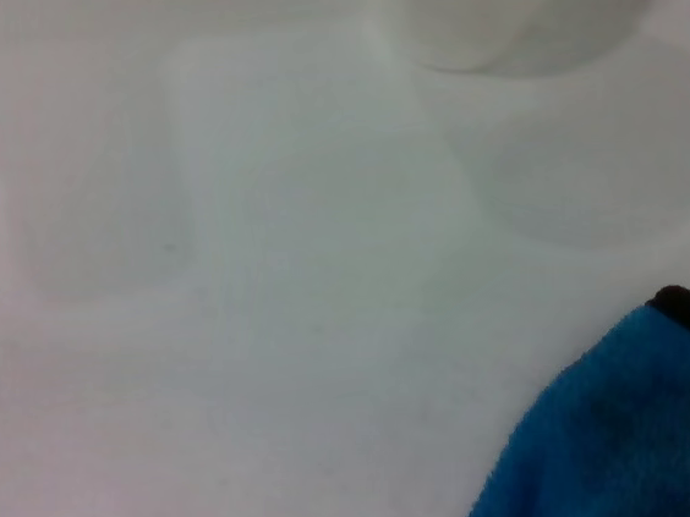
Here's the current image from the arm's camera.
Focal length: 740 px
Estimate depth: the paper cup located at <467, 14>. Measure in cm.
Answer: Estimated at 23.5 centimeters.
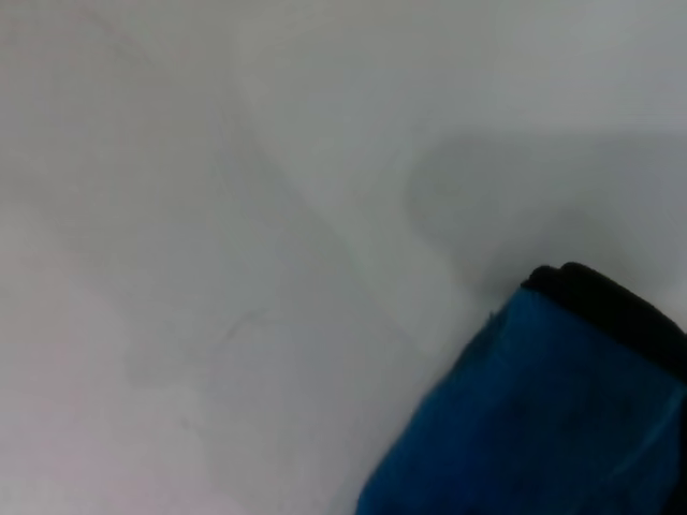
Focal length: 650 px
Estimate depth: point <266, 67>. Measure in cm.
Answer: Estimated at 20.7 centimeters.
